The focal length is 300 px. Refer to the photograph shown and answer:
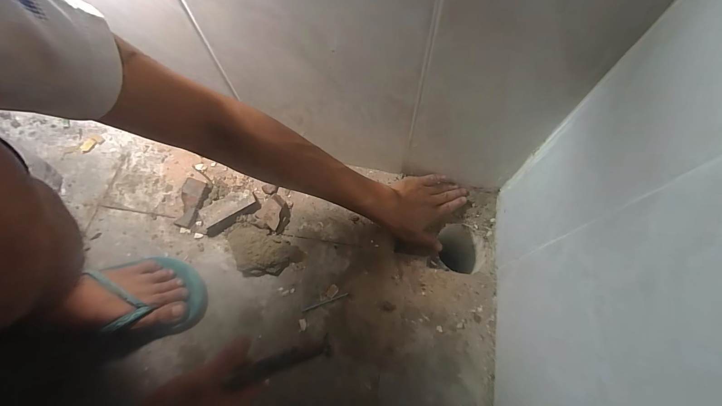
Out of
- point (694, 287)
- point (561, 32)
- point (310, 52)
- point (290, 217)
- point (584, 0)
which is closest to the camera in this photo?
point (694, 287)

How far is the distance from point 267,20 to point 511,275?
43.2 cm

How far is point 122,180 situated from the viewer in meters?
0.540

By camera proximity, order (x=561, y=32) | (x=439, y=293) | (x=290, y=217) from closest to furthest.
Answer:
(x=561, y=32) < (x=439, y=293) < (x=290, y=217)

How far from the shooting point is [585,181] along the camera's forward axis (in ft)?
0.966

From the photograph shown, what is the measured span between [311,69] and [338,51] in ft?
0.155

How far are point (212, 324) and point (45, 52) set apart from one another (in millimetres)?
381

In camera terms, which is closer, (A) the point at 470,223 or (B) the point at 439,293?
(B) the point at 439,293

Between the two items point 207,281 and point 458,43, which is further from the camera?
point 207,281

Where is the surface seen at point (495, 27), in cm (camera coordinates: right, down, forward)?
(11.8, -15.4, 26.7)

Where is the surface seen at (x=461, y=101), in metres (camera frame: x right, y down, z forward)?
(0.117, -0.118, 0.354)

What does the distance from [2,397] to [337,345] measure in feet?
1.368

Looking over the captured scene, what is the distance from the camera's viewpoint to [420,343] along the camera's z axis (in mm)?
429

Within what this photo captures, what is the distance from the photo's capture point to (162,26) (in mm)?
345

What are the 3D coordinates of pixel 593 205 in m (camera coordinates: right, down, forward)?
(0.210, 0.002, 0.275)

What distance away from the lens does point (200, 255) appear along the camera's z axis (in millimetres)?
485

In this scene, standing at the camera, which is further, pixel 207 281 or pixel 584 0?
pixel 207 281

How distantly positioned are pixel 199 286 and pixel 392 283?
29.0 centimetres

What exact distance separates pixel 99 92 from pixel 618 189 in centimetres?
39.2

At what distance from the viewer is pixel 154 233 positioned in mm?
501

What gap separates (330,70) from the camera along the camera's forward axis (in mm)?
353

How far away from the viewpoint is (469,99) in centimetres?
35.0

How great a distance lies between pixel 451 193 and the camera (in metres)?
0.520
